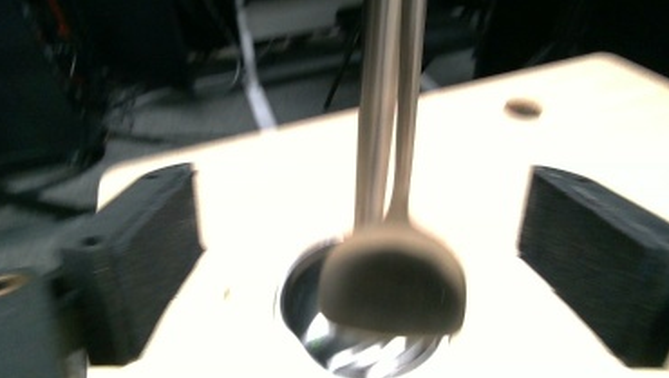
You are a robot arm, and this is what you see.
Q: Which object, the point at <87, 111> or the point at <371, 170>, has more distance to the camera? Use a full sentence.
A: Of the point at <87, 111> and the point at <371, 170>, the more remote from the camera is the point at <87, 111>.
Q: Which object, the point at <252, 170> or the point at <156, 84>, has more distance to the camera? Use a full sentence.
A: Of the point at <252, 170> and the point at <156, 84>, the more remote from the camera is the point at <156, 84>.
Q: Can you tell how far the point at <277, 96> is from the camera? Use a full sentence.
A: The picture puts the point at <277, 96> at a depth of 5.9 ft.
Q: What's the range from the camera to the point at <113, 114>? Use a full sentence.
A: The depth at the point at <113, 114> is 5.6 ft.
